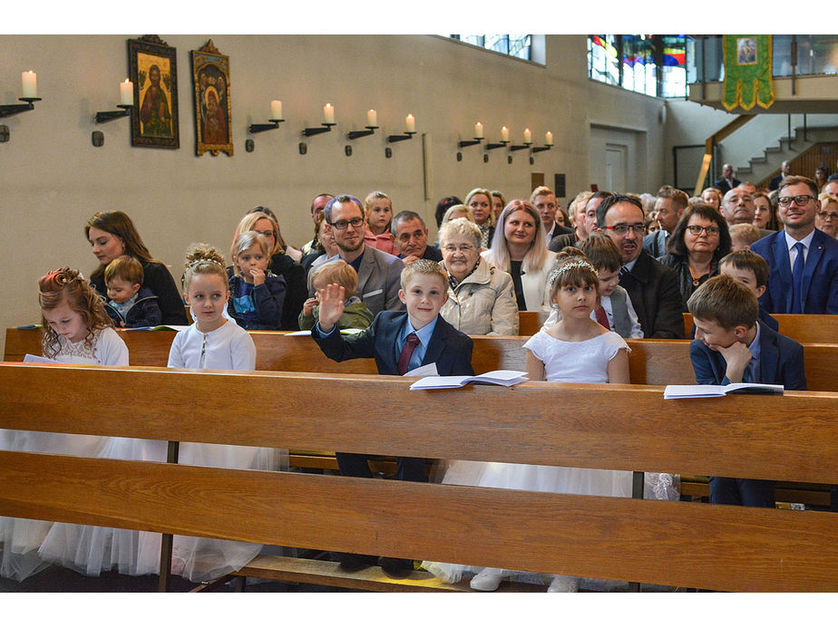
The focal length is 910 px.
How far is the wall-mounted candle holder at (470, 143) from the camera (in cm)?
1264.8
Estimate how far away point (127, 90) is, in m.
6.730
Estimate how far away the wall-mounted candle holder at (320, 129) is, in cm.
938.3
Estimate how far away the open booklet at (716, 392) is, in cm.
224.0
